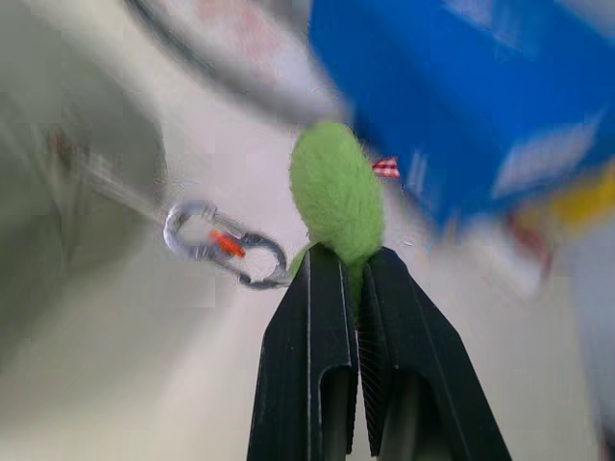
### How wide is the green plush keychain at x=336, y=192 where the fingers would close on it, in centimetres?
1.9 centimetres

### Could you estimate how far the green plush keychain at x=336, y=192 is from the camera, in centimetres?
8.3 centimetres

